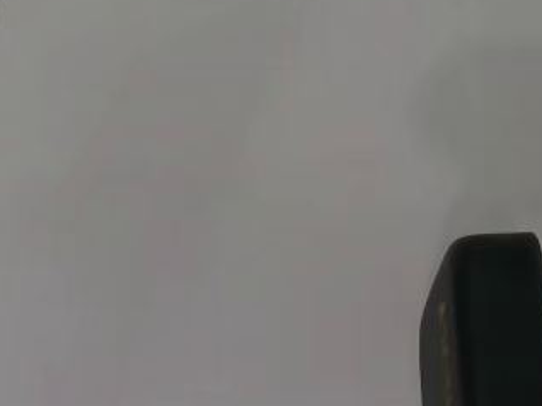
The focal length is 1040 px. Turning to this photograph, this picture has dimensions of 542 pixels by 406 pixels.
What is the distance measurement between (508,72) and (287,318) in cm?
10.4

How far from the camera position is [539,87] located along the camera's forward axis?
0.317 m

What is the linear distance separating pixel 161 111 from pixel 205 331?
95 mm

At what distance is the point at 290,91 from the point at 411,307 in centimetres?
9.7

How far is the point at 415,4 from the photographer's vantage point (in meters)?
0.354

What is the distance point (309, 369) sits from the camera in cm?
32.3

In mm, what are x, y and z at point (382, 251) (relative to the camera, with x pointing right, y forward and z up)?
(35, 325, -15)

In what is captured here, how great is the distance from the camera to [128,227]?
0.385 metres

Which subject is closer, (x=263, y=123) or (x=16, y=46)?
(x=263, y=123)

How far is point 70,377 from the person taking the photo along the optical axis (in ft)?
1.222

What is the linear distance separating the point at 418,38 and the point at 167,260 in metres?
0.117

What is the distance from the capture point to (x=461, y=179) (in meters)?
0.319

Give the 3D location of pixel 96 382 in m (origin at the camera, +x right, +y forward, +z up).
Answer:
(-0.061, 0.365, -0.063)

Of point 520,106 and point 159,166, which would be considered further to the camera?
point 159,166

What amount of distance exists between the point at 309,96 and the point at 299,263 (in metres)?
0.062

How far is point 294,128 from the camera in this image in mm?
361

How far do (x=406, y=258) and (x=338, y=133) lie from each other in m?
0.054

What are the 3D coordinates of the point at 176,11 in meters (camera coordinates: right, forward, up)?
(-0.038, 0.414, 0.077)

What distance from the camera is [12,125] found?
44.0 cm

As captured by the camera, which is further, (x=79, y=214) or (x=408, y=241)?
(x=79, y=214)

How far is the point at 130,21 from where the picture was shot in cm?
42.7
